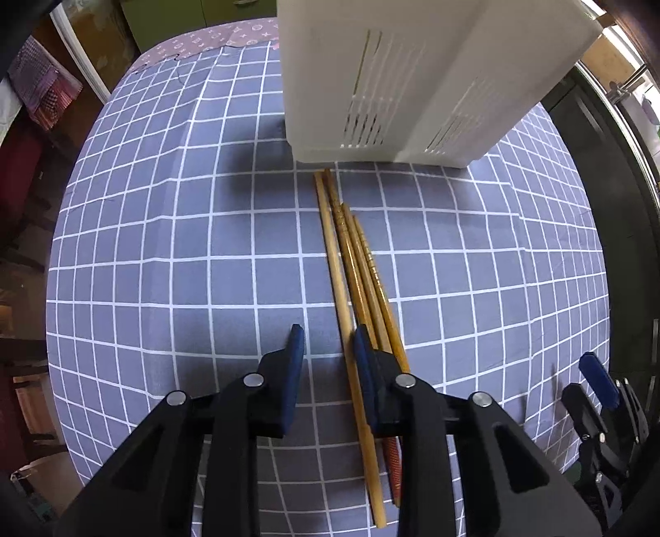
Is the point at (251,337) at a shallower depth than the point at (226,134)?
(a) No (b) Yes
(b) Yes
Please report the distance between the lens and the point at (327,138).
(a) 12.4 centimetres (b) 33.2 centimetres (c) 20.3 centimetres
(a) 12.4 centimetres
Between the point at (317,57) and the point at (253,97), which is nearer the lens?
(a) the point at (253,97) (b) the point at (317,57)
(b) the point at (317,57)
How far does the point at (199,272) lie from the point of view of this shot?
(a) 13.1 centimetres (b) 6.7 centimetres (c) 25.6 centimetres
(a) 13.1 centimetres
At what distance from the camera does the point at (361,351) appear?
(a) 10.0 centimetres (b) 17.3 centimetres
(a) 10.0 centimetres
